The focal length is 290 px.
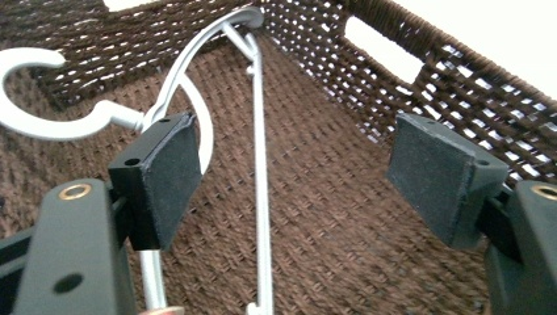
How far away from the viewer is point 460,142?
0.085m

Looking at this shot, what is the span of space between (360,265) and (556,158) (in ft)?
0.459

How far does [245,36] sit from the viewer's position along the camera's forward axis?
352 millimetres

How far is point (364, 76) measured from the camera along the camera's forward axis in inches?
10.39

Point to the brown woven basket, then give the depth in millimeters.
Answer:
[421,92], 223 millimeters

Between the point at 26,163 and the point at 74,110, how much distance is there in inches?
5.76

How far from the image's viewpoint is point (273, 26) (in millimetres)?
344

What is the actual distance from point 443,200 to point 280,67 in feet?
0.910

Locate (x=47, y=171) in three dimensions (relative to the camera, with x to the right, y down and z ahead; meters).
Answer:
(-0.150, 0.009, 0.184)

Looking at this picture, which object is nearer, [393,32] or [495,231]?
[495,231]

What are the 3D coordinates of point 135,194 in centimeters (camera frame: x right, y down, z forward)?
(-3.8, 1.0, 7.6)

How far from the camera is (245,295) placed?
0.200 meters

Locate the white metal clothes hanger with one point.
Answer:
(262,197)

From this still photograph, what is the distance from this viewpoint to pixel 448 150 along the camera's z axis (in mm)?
84

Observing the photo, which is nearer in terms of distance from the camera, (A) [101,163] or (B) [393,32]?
(B) [393,32]

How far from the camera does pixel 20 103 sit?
19.6 centimetres

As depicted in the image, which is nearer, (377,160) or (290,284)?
(290,284)

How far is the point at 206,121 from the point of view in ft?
0.764

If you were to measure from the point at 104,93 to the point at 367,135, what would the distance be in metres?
0.273
